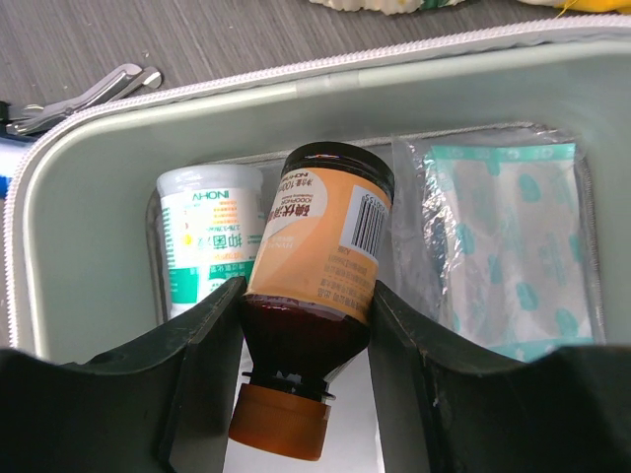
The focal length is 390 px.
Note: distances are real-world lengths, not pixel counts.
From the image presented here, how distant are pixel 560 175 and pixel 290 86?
11.8cm

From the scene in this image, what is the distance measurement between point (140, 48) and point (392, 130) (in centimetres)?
14.9

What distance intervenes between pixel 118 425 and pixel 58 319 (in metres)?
0.103

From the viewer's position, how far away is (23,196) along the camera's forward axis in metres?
0.130

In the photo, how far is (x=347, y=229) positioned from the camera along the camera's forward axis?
0.125 m

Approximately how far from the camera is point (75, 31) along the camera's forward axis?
0.218 meters

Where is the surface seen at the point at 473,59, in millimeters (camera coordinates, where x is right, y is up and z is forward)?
(45, 50, 106)

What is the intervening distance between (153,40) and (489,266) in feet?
0.673

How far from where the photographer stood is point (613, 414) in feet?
0.105

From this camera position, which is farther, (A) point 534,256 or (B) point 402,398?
(A) point 534,256

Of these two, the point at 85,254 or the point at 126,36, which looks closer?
the point at 85,254

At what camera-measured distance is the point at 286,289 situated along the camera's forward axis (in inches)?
4.54

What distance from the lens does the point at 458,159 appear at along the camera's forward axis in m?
0.154

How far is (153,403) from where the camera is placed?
0.198 feet

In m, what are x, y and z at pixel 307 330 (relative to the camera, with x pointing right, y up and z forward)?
(-0.001, -0.026, 0.112)

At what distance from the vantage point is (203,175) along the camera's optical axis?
153 millimetres

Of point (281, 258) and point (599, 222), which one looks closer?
point (281, 258)
